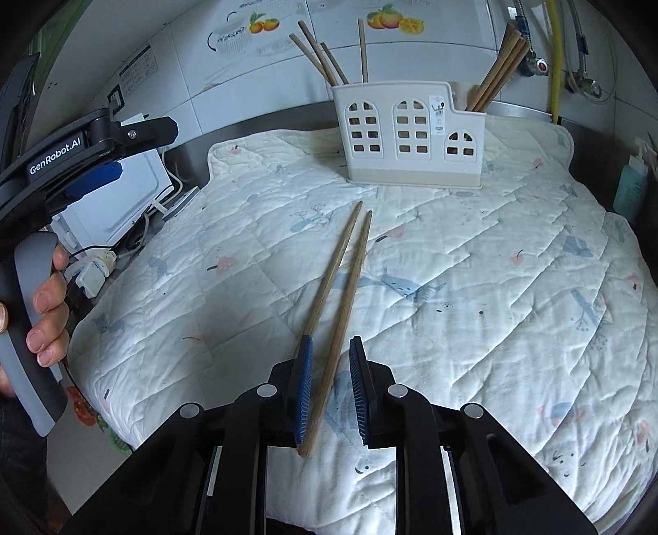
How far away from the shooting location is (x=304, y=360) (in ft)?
0.32

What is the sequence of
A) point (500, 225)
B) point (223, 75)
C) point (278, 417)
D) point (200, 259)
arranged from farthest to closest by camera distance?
point (223, 75), point (200, 259), point (500, 225), point (278, 417)

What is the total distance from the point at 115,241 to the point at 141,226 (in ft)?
0.24

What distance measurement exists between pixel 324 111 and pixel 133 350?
1.561 feet

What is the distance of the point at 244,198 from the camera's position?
1.250 feet

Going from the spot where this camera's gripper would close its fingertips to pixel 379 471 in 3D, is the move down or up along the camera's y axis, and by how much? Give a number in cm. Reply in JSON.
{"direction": "down", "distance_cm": 6.4}

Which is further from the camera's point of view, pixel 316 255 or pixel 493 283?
pixel 316 255

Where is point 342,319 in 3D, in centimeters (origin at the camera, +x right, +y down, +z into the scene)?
(1.0, 2.8, 17.9)

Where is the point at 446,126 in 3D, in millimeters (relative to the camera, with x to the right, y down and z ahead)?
(141, -183, 239)

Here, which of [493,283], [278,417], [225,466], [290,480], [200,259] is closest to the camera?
[225,466]

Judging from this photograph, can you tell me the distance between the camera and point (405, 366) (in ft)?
0.48

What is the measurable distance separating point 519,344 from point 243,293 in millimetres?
228

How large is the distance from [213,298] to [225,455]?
197 mm

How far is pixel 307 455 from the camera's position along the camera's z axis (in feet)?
0.38

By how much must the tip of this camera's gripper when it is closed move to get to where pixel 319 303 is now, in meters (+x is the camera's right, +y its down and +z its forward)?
(-0.007, -0.019, 0.064)

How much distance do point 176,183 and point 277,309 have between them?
0.60 m

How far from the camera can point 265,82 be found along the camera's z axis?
1.275 ft

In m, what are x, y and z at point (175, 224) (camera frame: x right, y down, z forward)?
(-0.267, -0.096, 0.379)

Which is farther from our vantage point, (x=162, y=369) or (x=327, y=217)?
(x=327, y=217)

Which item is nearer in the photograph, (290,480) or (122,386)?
(290,480)

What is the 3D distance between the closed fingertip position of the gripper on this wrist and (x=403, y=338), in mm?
58

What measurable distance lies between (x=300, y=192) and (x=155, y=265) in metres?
0.23

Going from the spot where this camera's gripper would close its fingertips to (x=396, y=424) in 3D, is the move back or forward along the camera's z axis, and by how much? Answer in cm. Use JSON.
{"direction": "back", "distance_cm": 6.4}

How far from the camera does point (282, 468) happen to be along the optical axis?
0.11 meters

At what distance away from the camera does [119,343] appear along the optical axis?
7.96 inches

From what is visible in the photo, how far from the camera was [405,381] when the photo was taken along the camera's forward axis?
138 mm

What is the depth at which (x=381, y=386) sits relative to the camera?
83mm
